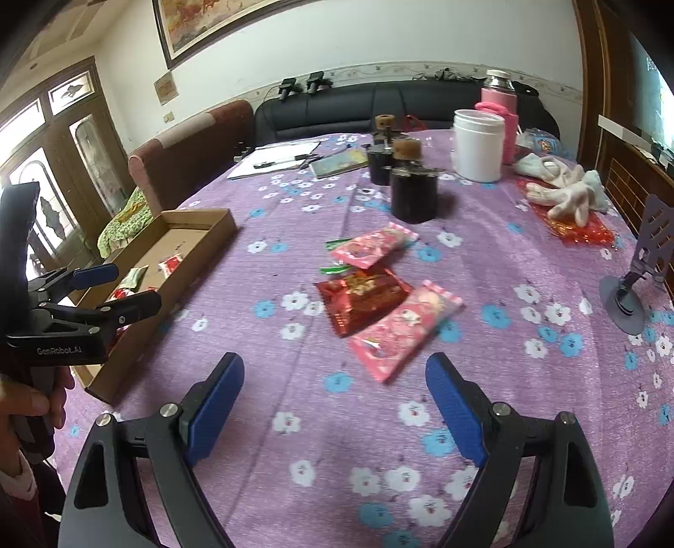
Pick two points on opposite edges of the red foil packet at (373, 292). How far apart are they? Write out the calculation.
Actual size ≈ 7.3 cm
Edges: (326, 312), (403, 281)
Apparent size = √((403 - 326)² + (312 - 281)²) = 83 px
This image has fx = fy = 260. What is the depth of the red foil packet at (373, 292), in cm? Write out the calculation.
Depth = focal length × actual size / apparent size = 260 × 7.3 / 83 = 22.9 cm
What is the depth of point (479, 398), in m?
0.075
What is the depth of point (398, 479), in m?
0.123
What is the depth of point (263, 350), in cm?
20.9
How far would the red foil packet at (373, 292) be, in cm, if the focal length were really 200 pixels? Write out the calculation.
Depth = focal length × actual size / apparent size = 200 × 7.3 / 83 = 17.6 cm
